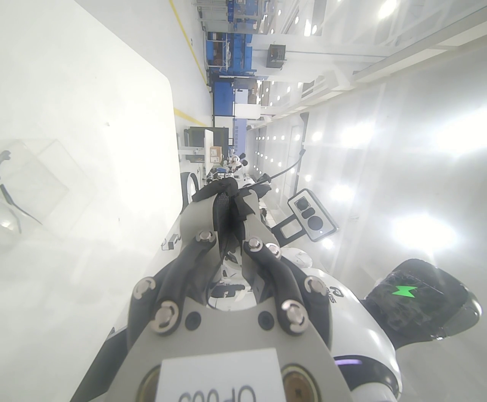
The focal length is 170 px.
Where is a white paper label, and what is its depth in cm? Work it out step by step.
Location: (249, 376)
Endpoints: (160, 375), (280, 375)
Size in the image = 280 - 160 = 120 px
Physical size ≈ 3.4 cm
Depth = focal length · physical size / size in the image = 170 · 3.4 / 120 = 4.8 cm
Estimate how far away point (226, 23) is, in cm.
416.2
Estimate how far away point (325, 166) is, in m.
5.37
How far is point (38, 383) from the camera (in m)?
0.23
